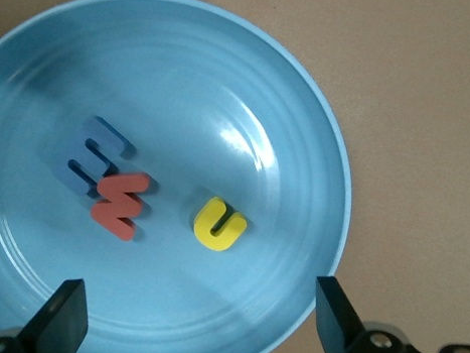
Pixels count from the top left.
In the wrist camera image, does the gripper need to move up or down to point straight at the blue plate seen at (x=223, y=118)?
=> It's up.
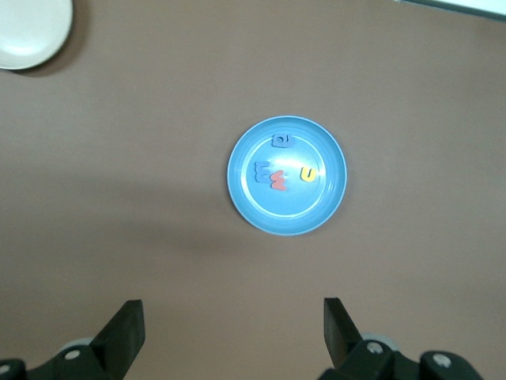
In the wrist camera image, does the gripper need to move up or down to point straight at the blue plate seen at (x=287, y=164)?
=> It's up.
